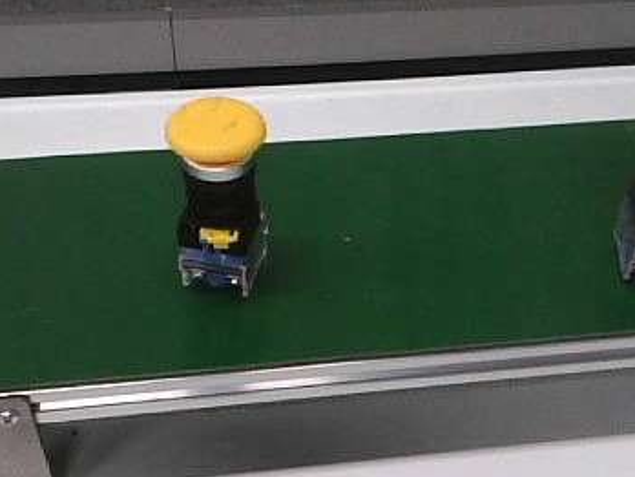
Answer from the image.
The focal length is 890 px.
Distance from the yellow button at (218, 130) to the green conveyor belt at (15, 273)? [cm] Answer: About 11.7 cm
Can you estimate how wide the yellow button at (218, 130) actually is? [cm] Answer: About 3.6 cm
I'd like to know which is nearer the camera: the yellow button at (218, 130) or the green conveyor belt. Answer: The yellow button
